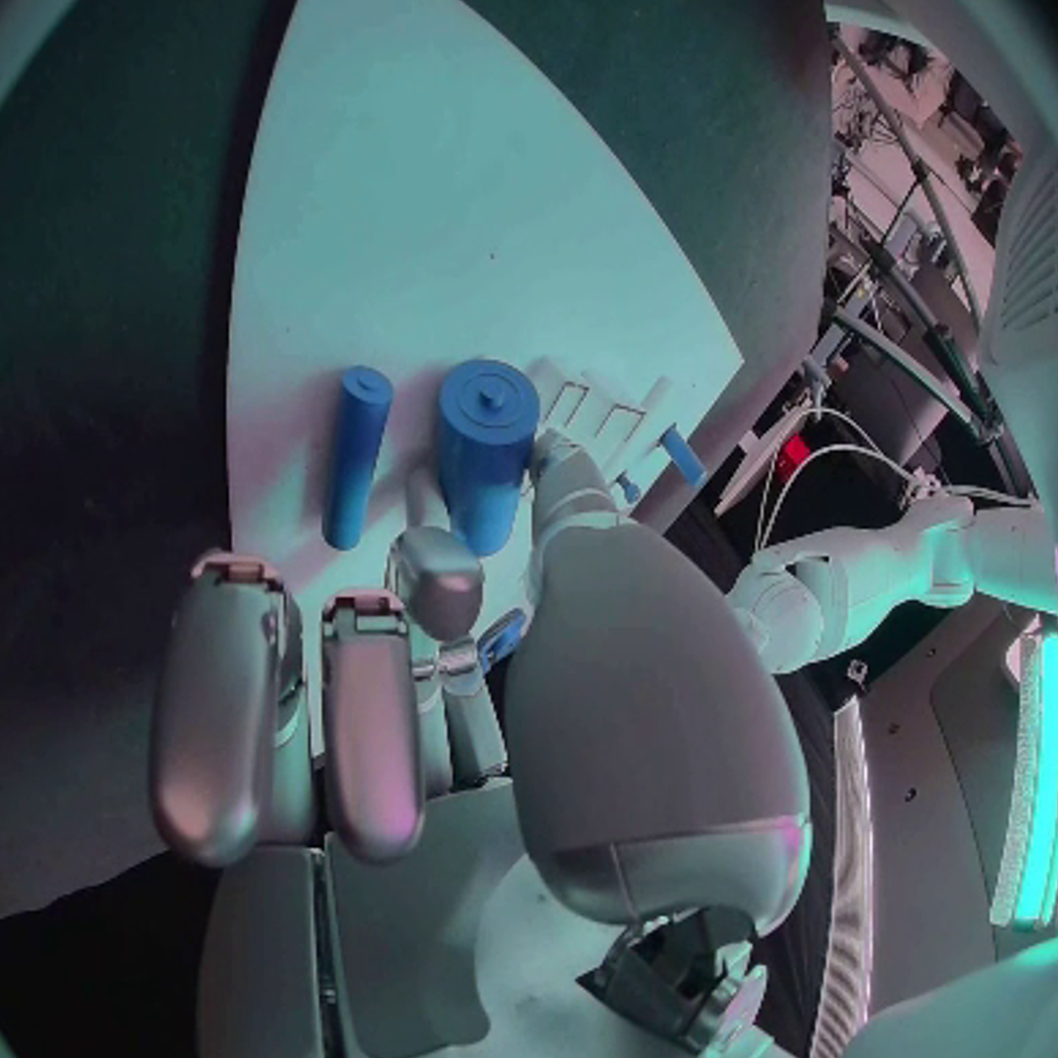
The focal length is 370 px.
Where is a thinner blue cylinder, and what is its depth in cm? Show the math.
Location: (355, 451)
Opposite edges: (342, 550), (369, 369)
Apparent size = sqrt((369 - 342)^2 + (550 - 369)^2) = 183 px
Physical size: about 5.0 cm
Distance from the camera = focal length * physical size / apparent size = 370 * 5.0 / 183 = 10.1 cm
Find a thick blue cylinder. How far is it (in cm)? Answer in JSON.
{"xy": [492, 445], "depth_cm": 11.1}
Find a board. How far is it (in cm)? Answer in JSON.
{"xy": [413, 167], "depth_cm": 6.2}
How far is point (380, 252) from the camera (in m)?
0.073
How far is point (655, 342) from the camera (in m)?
0.177
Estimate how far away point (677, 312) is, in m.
0.168
